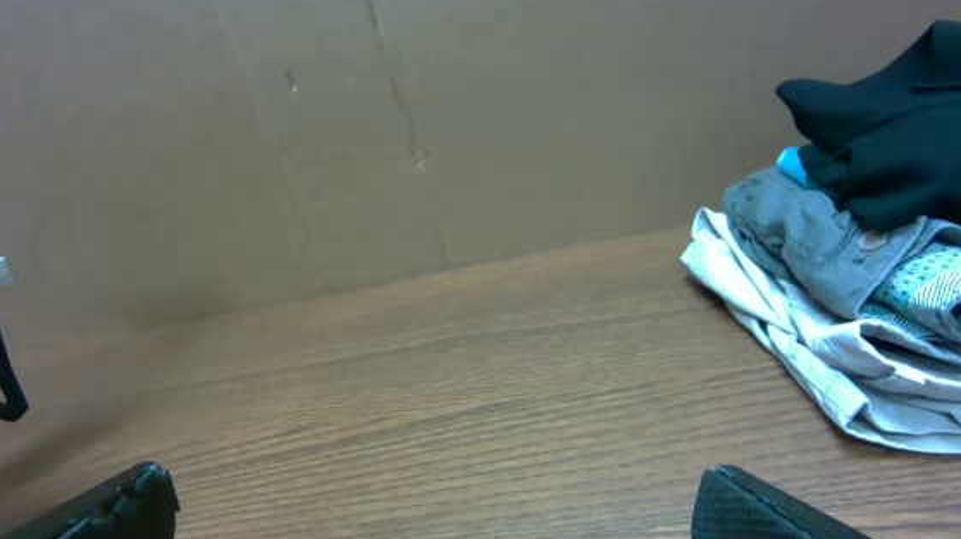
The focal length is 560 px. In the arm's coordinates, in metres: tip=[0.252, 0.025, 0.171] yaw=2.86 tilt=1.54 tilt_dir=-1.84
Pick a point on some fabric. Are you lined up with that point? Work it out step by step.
Fabric: at (896, 126)
Spot straight below the gripper: below the picture
Offset right in the picture: about 0.280 m
Offset up in the picture: about 0.288 m
Picture right, in the arm's axes = (cos(yaw), sin(yaw)) = (cos(2.86), sin(2.86)) = (-0.961, 0.278)
Picture up, in the arm's axes = (-sin(yaw), cos(yaw)) = (-0.278, -0.961)
Move = offset right * picture right + offset up * picture up = 0.280 * (-0.961, 0.278) + 0.288 * (-0.278, -0.961) = (-0.349, -0.199) m
New position = tip + move = (0.252, 0.025) + (-0.349, -0.199) = (-0.097, -0.174) m
Distance to move = sqrt((-0.349)^2 + (-0.199)^2) = 0.402 m
Lined up (within 0.02 m)? 0.402 >= 0.02, so no
